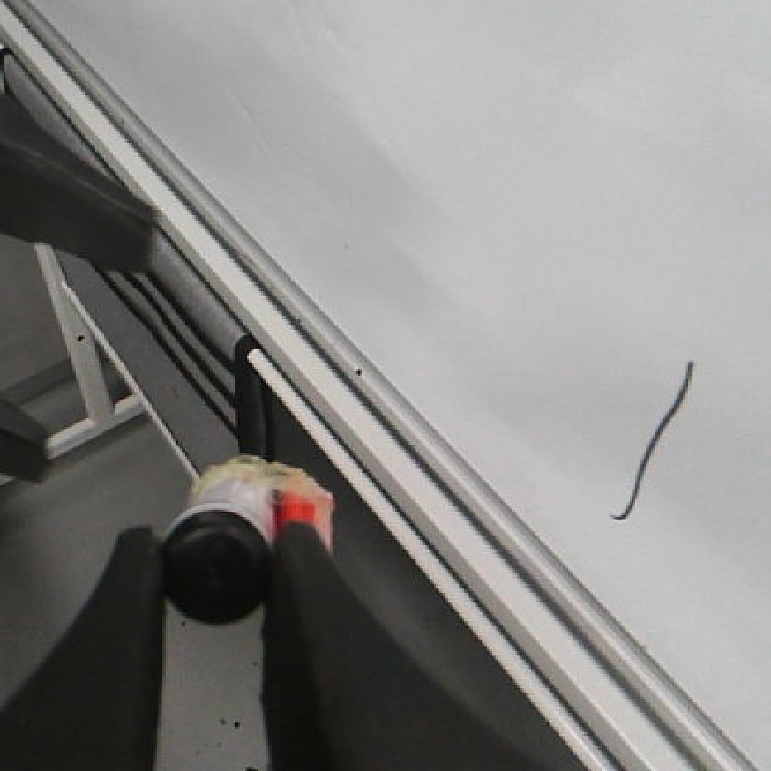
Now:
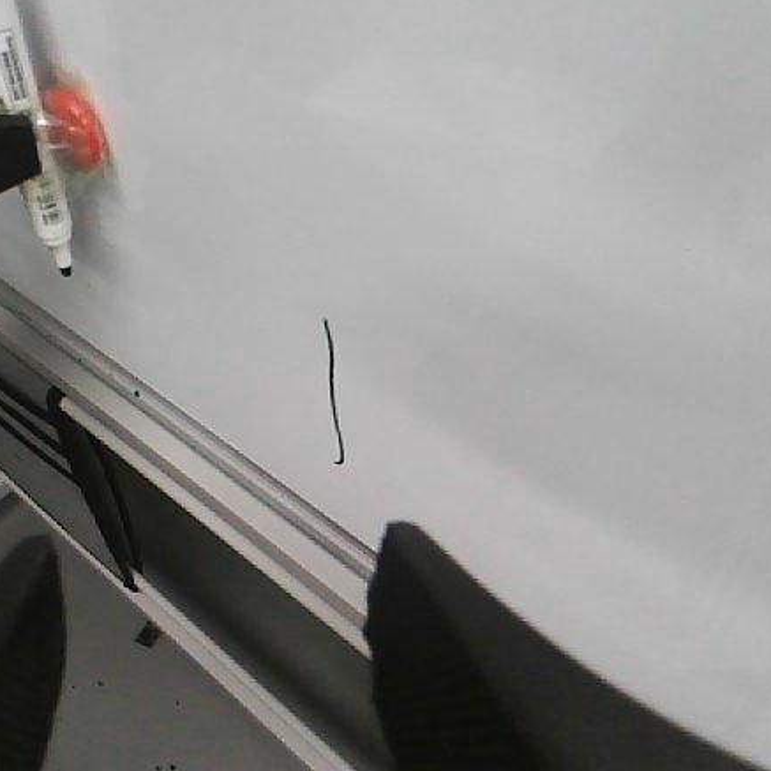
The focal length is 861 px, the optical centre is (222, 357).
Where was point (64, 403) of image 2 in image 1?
[254, 354]
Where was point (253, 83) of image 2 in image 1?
[735, 60]
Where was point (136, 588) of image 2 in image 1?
hidden
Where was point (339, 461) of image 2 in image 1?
[620, 515]
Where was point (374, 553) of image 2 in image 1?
[616, 621]
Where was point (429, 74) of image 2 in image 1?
out of view
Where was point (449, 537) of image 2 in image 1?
[744, 639]
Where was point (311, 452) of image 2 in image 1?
[580, 494]
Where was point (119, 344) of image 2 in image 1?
[359, 316]
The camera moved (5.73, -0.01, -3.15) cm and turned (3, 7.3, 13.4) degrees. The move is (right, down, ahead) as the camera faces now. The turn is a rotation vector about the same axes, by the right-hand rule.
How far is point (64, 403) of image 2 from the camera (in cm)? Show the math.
Same point in image 1: (254, 354)
Lens distortion: small
With the camera's turn undone = (254, 354) rotated by (-3, -7.3, -13.4) degrees = (149, 404)
Shift in x = 149 − 64 = 85 px
Pixels from centre = 149 − 222 = -73 px
Depth = (focal length × move right − pixels from centre × move ahead) / shift = (861 × 5.73 − (-73) × (-3.15)) / 85 = (4933.53 − 229.95) / 85 = 4703.58 / 85 = 55.3 cm
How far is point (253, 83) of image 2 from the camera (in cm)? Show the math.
Same point in image 1: (735, 60)
Lens distortion: small
With the camera's turn undone = (735, 60) rotated by (-3, -7.3, -13.4) degrees = (520, 35)
Shift in x = 520 − 253 = 267 px
Pixels from centre = 520 − 222 = 298 px
Depth = (focal length × move right − pixels from centre × move ahead) / shift = (861 × 5.73 − 298 × (-3.15)) / 267 = (4933.53 − (-938.7)) / 267 = 5872.23 / 267 = 22.0 cm
